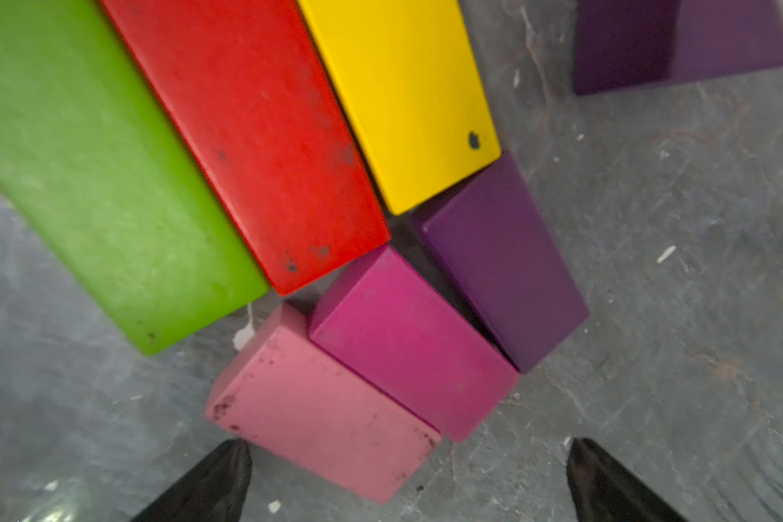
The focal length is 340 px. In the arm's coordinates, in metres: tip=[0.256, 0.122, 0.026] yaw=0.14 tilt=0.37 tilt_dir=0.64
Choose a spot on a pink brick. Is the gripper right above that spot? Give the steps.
Pink brick: at (323, 422)
Where the gripper would land: (406, 444)
Offset right in the picture ≈ -0.023 m
Offset up in the picture ≈ 0.012 m
Picture right, in the arm's axes = (cos(yaw), sin(yaw)) = (cos(0.14), sin(0.14)) = (0.990, 0.140)
Picture up, in the arm's axes = (-sin(yaw), cos(yaw)) = (-0.140, 0.990)
Move = offset right × picture right + offset up × picture up = -0.023 × (0.990, 0.140) + 0.012 × (-0.140, 0.990) = (-0.024, 0.009) m
Target = tip + move = (0.256, 0.122) + (-0.024, 0.009) = (0.232, 0.131) m
Distance to move = √((-0.024)² + 0.009²) = 0.026 m
Lined up (within 0.02 m)? 0.026 ≥ 0.02, so no
